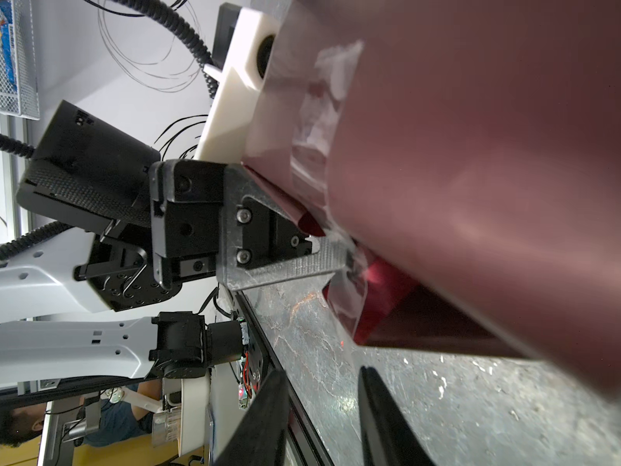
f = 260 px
Seen from the camera, the surface at [41, 276] lies at a depth of twenty-one centimetres.
As far as I can tell, the surface at [109, 77] is fifty-five centimetres from the camera.
Measured from the camera, the surface at [506, 367] is twelve centimetres away.
